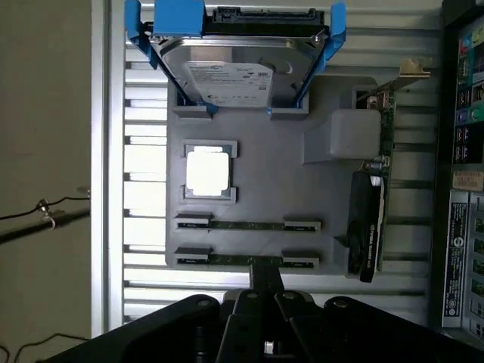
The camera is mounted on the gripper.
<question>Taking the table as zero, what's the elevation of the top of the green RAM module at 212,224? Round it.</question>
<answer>3 cm</answer>
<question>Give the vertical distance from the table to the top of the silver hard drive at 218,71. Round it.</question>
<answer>15 cm</answer>
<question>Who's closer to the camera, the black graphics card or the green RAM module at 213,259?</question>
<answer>The black graphics card</answer>
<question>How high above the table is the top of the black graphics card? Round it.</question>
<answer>8 cm</answer>
